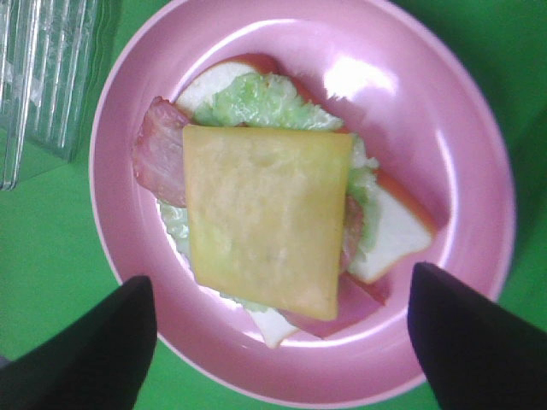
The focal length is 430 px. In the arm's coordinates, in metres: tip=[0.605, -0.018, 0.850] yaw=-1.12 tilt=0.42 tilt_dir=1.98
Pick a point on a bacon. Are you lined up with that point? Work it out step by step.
Bacon: pixel (158, 171)
Spot straight below the gripper: (339, 208)
Offset right in the image ≈ -0.098 m
Offset up in the image ≈ 0.002 m
Image right, in the arm's axes = (cos(yaw), sin(yaw)) = (cos(-1.12), sin(-1.12)) = (0.436, -0.900)
Image up, in the arm's axes = (-sin(yaw), cos(yaw)) = (0.900, 0.436)
Move = offset right × image right + offset up × image up = -0.098 × (0.436, -0.900) + 0.002 × (0.900, 0.436) = (-0.041, 0.089) m
New position = tip + move = (0.605, -0.018) + (-0.041, 0.089) = (0.564, 0.071) m
Length of the move = √((-0.041)² + 0.089²) = 0.098 m
Lined up (within 0.02 m)? 0.098 ≥ 0.02, so no
